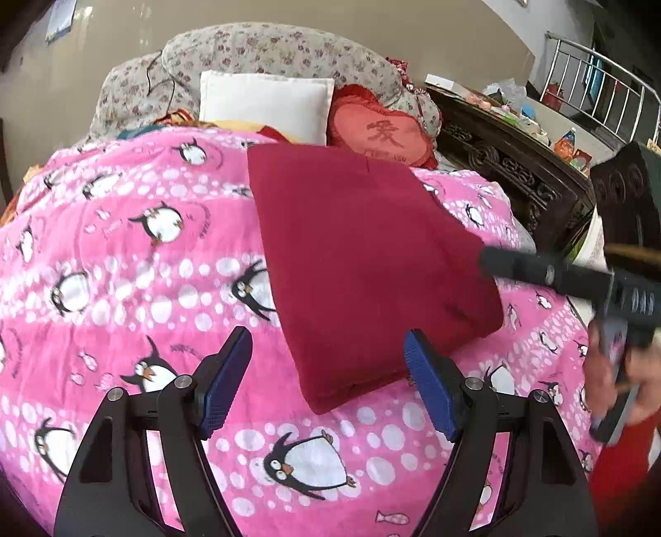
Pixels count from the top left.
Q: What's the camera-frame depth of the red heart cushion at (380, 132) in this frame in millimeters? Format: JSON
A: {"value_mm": 708}
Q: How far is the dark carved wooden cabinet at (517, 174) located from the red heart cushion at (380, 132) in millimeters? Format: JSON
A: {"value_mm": 607}
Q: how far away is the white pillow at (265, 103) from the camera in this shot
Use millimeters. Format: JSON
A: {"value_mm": 560}
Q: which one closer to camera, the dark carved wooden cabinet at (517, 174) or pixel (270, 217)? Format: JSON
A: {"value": "pixel (270, 217)"}
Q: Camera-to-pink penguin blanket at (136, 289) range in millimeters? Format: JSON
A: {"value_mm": 161}
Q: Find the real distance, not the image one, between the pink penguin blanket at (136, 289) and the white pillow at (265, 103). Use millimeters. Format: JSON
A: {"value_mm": 609}
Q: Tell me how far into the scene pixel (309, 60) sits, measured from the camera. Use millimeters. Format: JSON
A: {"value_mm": 615}
